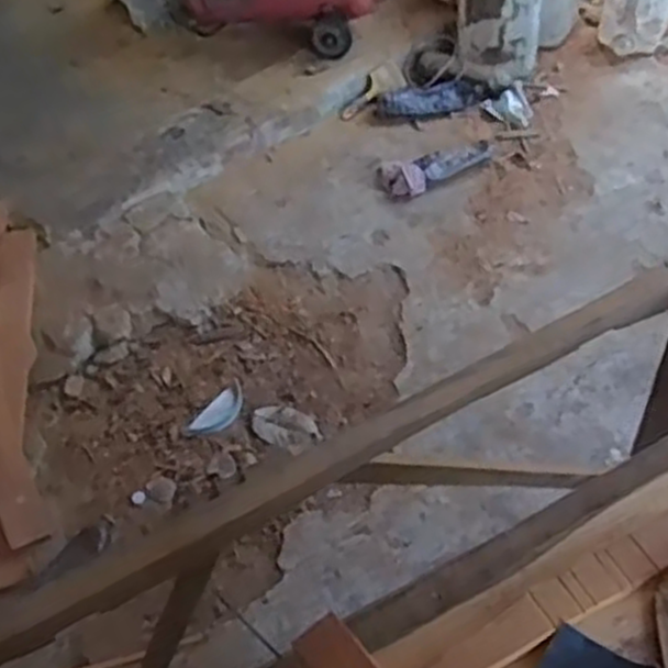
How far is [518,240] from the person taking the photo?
2075mm

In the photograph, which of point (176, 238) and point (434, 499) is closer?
point (434, 499)

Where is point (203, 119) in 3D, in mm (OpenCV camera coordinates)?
(-340, -562, 2356)

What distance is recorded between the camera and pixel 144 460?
1742 mm

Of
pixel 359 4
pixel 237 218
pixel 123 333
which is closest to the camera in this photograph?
pixel 123 333

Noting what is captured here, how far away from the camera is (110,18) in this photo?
2667 millimetres

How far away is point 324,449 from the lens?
3.143 ft

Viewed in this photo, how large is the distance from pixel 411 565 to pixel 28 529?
69.6cm

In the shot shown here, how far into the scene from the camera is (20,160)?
2303mm

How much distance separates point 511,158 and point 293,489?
5.079 ft

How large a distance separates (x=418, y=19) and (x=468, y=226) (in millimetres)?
911

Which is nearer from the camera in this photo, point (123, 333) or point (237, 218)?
point (123, 333)

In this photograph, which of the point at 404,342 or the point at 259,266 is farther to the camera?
the point at 259,266

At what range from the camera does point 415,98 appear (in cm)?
245.1

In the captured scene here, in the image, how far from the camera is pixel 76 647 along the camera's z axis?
1469 millimetres

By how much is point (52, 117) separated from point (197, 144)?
0.419 metres

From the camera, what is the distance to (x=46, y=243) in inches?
81.04

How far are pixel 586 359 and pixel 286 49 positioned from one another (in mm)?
1338

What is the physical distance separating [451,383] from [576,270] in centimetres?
106.7

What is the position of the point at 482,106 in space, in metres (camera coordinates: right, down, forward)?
(0.411, -0.622, 2.431)

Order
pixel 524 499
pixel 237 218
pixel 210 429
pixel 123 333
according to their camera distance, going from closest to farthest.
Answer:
1. pixel 524 499
2. pixel 210 429
3. pixel 123 333
4. pixel 237 218

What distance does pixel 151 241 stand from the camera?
2.114 m

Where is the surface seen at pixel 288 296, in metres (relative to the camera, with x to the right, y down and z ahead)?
(-0.103, -0.085, 2.022)
